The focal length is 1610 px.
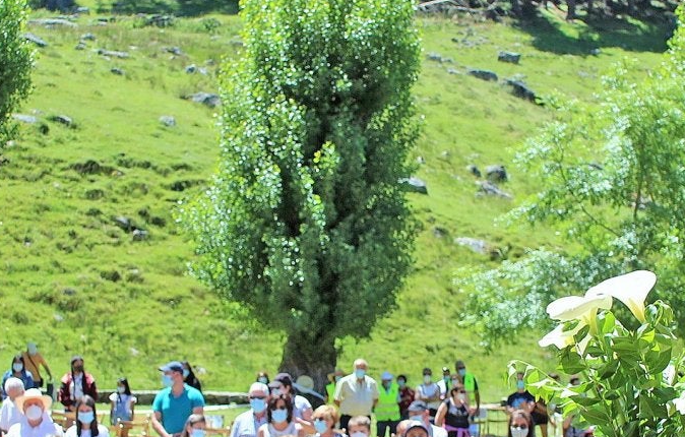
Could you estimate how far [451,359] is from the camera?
4797cm

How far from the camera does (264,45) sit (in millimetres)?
35873

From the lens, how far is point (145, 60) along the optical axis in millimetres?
67608

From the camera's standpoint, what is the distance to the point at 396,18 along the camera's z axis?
36.1 meters

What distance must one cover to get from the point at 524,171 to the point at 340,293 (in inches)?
245

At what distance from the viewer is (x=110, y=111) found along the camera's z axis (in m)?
60.4

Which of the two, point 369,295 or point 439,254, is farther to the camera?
point 439,254

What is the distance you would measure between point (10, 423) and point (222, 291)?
57.9 ft

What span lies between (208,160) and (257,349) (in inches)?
449

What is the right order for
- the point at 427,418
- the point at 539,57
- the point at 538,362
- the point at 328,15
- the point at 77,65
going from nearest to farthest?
1. the point at 427,418
2. the point at 328,15
3. the point at 538,362
4. the point at 77,65
5. the point at 539,57

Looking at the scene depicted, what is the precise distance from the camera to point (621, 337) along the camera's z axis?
247 inches

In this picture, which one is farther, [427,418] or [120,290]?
[120,290]

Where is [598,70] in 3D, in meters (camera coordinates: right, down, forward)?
(12.06, -6.98, 75.66)

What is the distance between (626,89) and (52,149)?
102 ft

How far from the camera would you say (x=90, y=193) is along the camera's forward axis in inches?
2138

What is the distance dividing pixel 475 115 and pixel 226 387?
25696 mm

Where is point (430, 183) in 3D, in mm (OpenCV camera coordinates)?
(3240, -1290, 59127)

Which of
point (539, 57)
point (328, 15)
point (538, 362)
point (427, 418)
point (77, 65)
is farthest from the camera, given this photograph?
point (539, 57)

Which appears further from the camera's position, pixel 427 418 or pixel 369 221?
pixel 369 221

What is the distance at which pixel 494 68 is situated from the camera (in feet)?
246

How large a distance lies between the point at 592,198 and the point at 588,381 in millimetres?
23488

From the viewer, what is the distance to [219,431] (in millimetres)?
25534

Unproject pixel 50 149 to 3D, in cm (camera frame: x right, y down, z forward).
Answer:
(-1021, -239, 5657)
